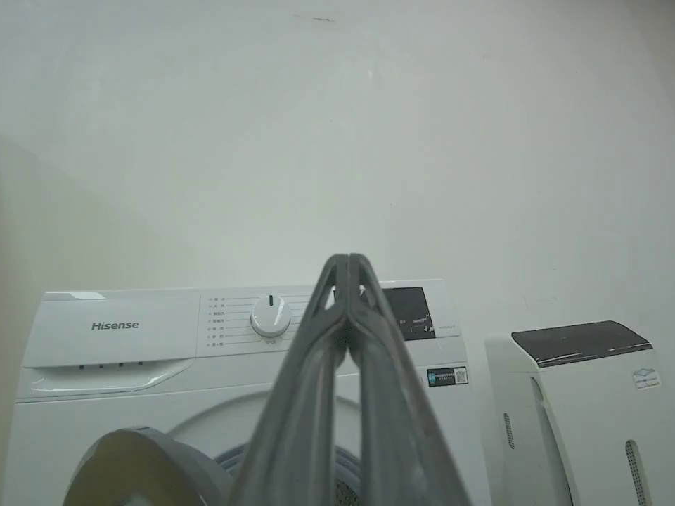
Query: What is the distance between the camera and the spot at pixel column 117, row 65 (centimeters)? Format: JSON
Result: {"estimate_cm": 102.9}
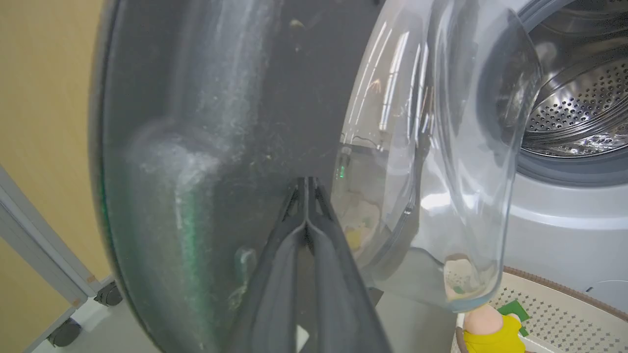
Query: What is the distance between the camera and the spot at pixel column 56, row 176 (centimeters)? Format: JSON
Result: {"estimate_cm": 57.0}
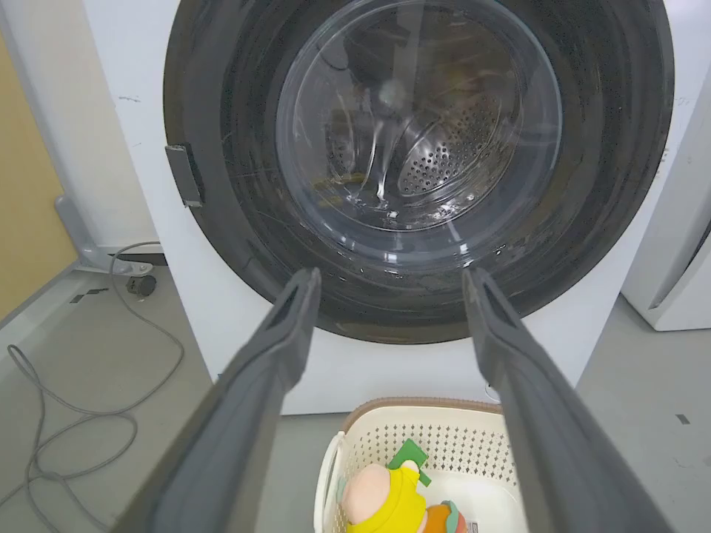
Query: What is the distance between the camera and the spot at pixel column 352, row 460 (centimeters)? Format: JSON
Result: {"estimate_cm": 48.3}
